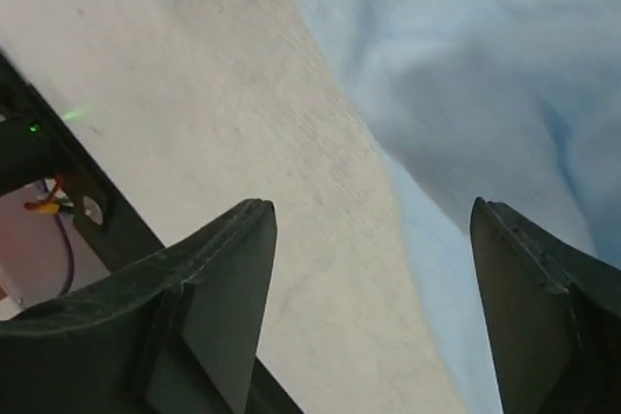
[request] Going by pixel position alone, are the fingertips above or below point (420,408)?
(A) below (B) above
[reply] B
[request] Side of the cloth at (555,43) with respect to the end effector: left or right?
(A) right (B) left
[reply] A
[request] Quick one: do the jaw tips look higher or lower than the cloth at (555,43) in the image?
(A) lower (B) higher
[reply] A
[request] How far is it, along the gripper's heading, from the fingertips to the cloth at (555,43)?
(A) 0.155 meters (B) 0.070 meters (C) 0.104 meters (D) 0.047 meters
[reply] B
